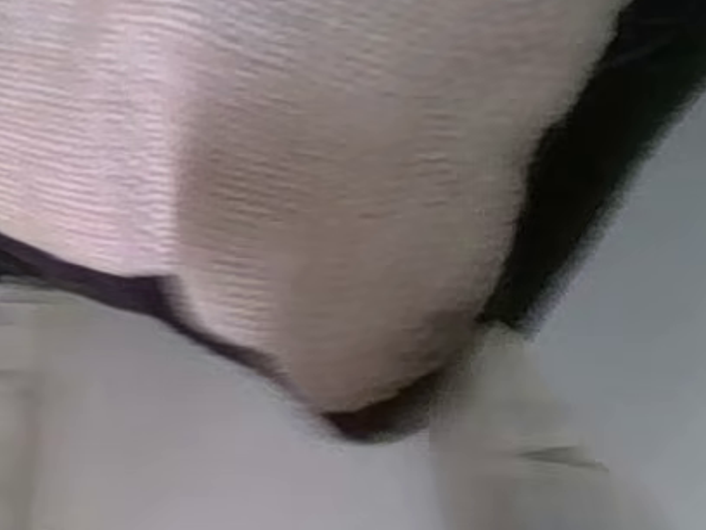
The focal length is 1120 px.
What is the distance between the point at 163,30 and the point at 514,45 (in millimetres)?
40

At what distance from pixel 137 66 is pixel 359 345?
0.141ft

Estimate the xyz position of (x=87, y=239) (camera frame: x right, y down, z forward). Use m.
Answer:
(-0.036, -0.004, 0.150)

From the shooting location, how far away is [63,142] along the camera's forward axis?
145 millimetres

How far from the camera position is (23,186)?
156 mm

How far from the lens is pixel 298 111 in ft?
0.415

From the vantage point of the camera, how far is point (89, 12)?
142mm

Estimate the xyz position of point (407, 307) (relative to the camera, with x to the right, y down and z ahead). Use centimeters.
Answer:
(0.6, 0.5, 13.5)

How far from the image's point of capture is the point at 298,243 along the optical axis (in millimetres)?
132

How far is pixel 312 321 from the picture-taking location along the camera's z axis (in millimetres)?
136

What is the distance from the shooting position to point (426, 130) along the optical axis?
12.6cm

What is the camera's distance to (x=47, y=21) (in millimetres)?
146

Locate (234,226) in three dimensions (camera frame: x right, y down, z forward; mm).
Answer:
(-14, -5, 132)

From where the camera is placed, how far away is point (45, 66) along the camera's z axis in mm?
147
